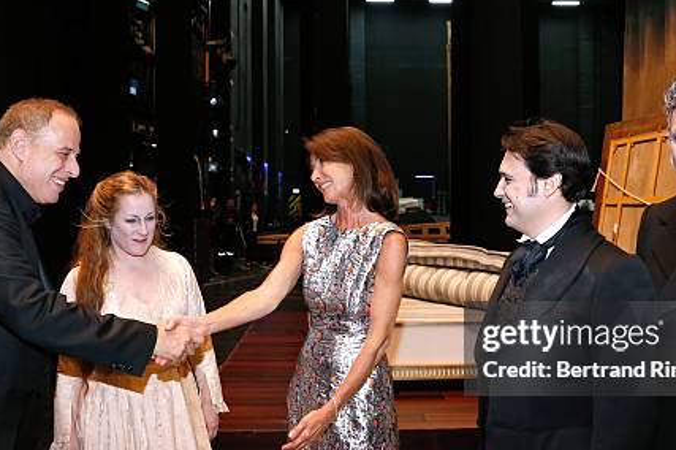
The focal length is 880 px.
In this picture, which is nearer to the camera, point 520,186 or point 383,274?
point 520,186

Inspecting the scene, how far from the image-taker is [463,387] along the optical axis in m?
5.95

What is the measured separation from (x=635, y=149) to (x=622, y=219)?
513mm

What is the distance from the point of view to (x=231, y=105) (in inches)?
735

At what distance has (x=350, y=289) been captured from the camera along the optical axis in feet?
8.65

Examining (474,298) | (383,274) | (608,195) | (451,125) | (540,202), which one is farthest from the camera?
(451,125)

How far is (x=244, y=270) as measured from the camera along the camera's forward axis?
52.3 feet

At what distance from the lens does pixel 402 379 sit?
5479mm

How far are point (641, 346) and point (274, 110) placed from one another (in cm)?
2483

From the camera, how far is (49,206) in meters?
7.00

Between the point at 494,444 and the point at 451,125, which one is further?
the point at 451,125

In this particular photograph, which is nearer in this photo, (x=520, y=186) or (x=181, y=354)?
(x=520, y=186)

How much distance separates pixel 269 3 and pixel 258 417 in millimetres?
21443

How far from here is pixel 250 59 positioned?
22022 mm

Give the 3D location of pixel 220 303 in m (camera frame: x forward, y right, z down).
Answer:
(10.62, -1.40, 0.94)

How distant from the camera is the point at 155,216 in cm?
287

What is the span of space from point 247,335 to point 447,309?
3.51 meters

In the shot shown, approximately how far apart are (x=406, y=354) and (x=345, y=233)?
288 cm

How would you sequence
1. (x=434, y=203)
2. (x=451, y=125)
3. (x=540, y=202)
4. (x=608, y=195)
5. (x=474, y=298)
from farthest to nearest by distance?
(x=434, y=203) → (x=451, y=125) → (x=608, y=195) → (x=474, y=298) → (x=540, y=202)

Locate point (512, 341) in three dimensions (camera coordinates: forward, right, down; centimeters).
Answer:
(190, 38, 25)

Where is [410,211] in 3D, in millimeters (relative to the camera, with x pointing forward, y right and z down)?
(14592, 1212, -224)

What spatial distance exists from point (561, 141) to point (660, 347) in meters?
0.49

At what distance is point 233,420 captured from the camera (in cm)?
516
